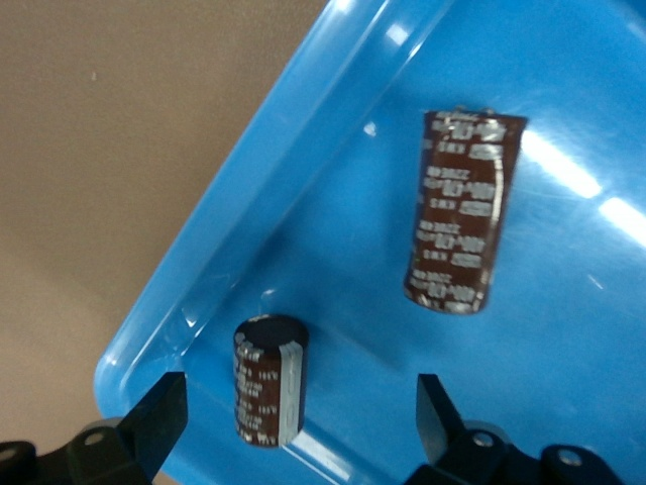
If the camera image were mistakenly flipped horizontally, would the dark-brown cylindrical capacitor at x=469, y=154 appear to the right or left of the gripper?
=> left
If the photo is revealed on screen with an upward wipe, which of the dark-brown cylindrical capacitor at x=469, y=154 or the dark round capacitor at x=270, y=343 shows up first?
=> the dark round capacitor
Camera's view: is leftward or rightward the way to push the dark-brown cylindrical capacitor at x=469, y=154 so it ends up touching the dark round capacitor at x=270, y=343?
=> leftward
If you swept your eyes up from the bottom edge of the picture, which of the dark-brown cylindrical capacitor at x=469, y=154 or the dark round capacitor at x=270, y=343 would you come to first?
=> the dark round capacitor
